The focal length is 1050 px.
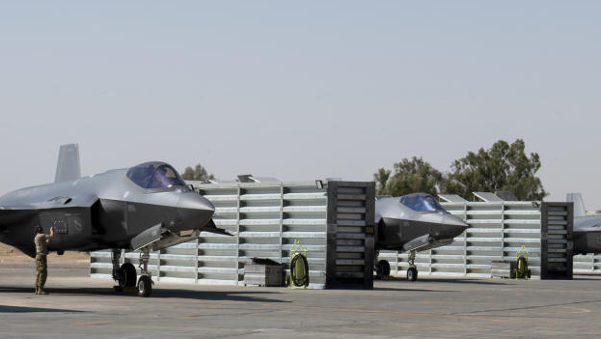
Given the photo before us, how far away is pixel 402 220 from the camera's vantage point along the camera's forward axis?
134 feet

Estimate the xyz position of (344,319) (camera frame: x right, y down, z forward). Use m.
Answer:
(0.81, 2.74, 19.06)

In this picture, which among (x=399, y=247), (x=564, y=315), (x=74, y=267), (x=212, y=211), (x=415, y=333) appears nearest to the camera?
(x=415, y=333)

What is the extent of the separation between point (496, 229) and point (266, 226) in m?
15.3

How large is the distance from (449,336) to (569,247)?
31203 mm

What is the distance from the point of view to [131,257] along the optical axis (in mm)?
37748

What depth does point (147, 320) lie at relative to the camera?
18.4 meters

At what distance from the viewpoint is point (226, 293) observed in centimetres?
2871

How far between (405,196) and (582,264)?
1862 centimetres

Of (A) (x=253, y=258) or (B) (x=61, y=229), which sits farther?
(A) (x=253, y=258)

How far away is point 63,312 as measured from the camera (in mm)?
19995

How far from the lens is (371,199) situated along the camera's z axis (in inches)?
1318

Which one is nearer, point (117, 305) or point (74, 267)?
point (117, 305)

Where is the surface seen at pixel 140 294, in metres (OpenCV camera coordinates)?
(-4.05, 3.16, 26.64)

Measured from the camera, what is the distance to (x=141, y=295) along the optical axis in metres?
26.6

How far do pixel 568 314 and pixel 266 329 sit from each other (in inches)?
292

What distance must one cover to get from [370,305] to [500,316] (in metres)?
4.04

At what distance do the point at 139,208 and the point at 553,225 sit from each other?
23772 millimetres

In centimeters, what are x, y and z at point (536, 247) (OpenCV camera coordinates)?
(1026, 339, 4489)

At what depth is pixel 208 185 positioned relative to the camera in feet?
121

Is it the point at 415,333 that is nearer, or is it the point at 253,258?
the point at 415,333

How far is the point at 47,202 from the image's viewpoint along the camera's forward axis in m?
29.5

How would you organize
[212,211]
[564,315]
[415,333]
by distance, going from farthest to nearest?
[212,211], [564,315], [415,333]
